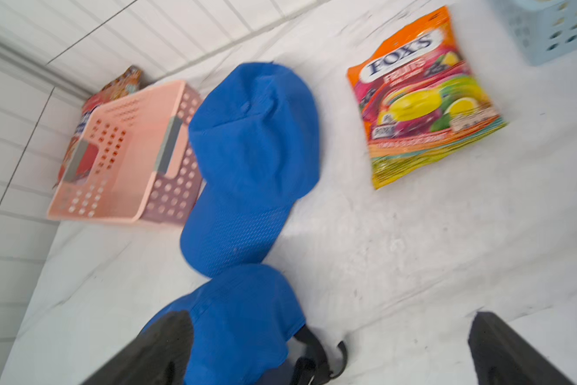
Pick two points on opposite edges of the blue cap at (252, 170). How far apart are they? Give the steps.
True span ≈ 14.2 cm
Endpoints: (199, 167), (319, 175)
Apparent span = √((319 − 199)² + (175 − 167)²) = 120 px
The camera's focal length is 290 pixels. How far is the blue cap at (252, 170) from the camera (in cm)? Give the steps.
Distance = focal length × true span ÷ apparent span = 290 × 14.2 ÷ 120 = 34.3 cm
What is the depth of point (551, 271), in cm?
22.7
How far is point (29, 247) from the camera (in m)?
0.64
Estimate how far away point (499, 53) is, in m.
0.31
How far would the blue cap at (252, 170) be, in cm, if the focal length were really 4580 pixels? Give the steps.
Distance = focal length × true span ÷ apparent span = 4580 × 14.2 ÷ 120 = 542.0 cm
